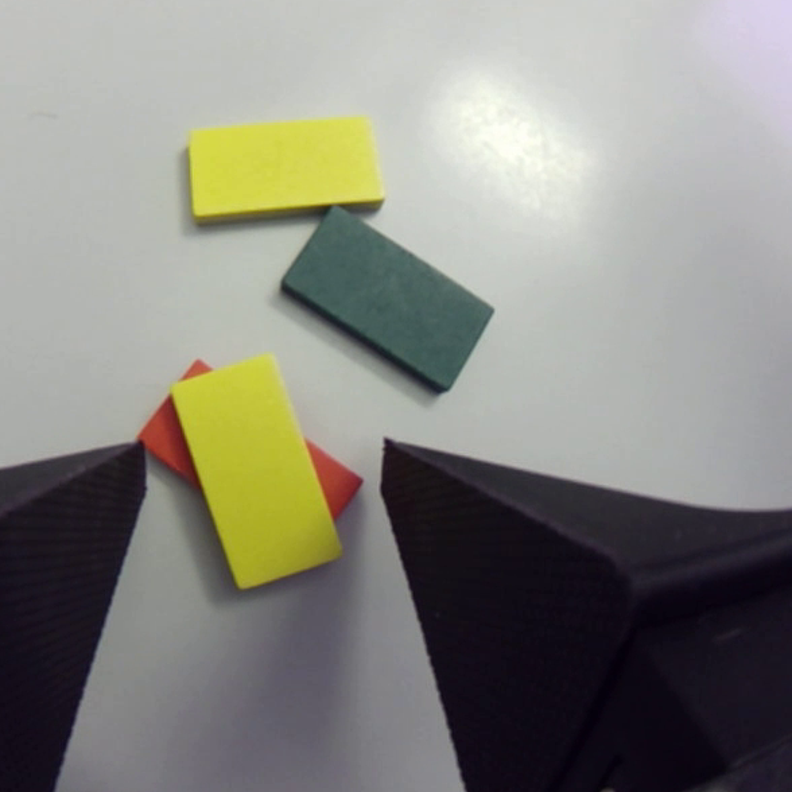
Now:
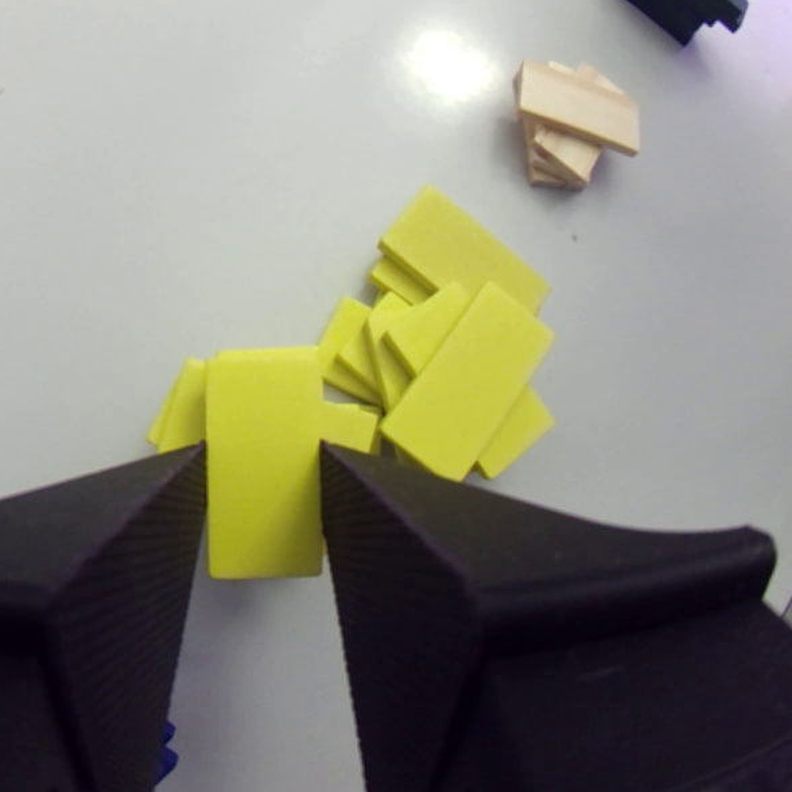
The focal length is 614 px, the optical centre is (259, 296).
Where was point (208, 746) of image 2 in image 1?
out of view
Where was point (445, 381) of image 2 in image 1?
out of view
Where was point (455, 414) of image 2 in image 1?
out of view
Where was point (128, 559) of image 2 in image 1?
on the gripper
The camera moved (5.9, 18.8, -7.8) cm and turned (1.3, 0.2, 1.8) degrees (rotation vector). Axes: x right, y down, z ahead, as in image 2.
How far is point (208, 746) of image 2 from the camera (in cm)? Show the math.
Match in image 1: out of view, so can't triangulate
Depth by eye ≈ 12.8 cm
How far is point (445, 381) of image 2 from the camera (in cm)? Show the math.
Match in image 1: out of view, so can't triangulate
Depth by eye ≈ 12.6 cm
